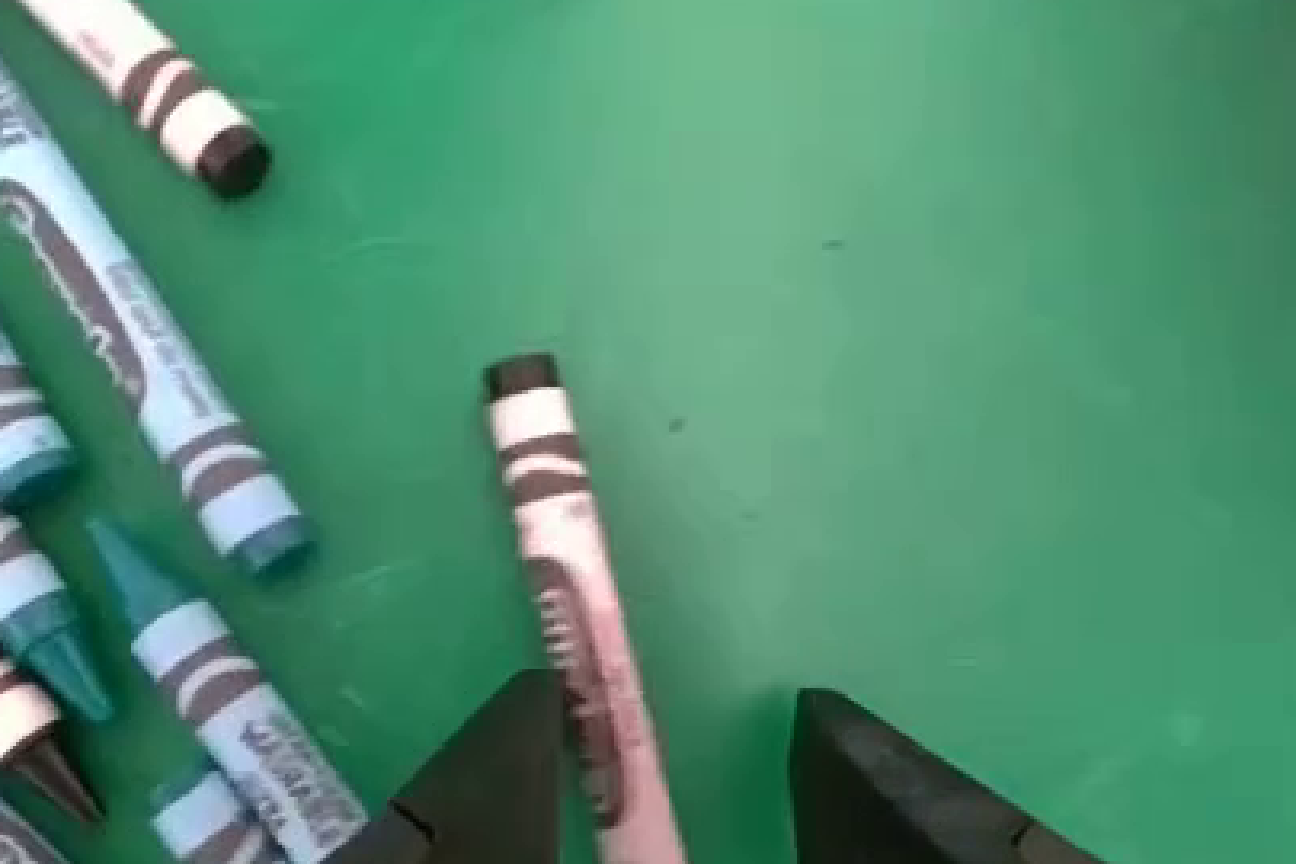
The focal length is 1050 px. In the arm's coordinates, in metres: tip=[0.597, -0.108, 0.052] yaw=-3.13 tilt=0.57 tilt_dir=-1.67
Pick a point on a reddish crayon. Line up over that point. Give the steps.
Reddish crayon: at (593, 731)
Spot straight below the gripper: (672, 737)
Gap right in the picture: about -0.009 m
Gap up in the picture: about 0.000 m
Picture right, in the arm's axes = (cos(yaw), sin(yaw)) = (cos(-3.13), sin(-3.13)) = (-1.000, -0.012)
Picture up, in the arm's axes = (-sin(yaw), cos(yaw)) = (0.012, -1.000)
Move = gap right * picture right + gap up * picture up = -0.009 * (-1.000, -0.012) + 0.000 * (0.012, -1.000) = (0.009, 0.000) m
Goal = tip + move = (0.597, -0.108) + (0.009, 0.000) = (0.606, -0.108) m
Length of the move = sqrt(0.009^2 + 0.000^2) = 0.009 m
Lined up to begin with (within 0.02 m)? 0.009 < 0.02, so yes
